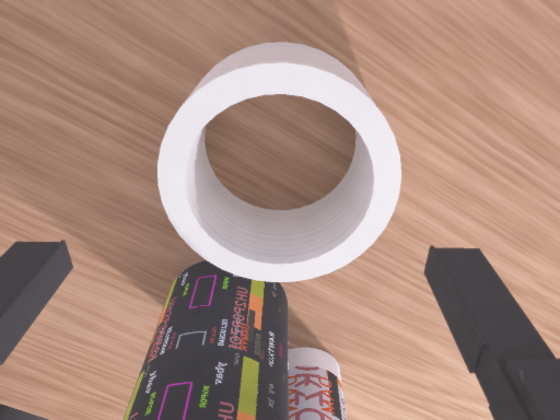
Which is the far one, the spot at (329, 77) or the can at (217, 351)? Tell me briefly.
The can at (217, 351) is further.
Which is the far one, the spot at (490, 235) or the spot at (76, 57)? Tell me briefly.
The spot at (490, 235) is further.
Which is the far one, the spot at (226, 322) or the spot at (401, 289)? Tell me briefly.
The spot at (401, 289) is further.
